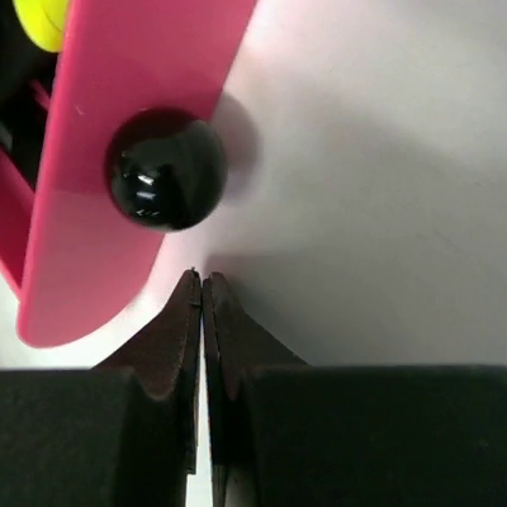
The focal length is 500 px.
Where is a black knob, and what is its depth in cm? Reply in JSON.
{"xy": [167, 170], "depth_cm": 11.2}
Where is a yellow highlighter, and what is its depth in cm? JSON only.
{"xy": [20, 41], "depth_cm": 14.4}
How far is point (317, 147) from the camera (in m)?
0.12
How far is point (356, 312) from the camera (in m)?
0.11
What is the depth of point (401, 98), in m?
0.10
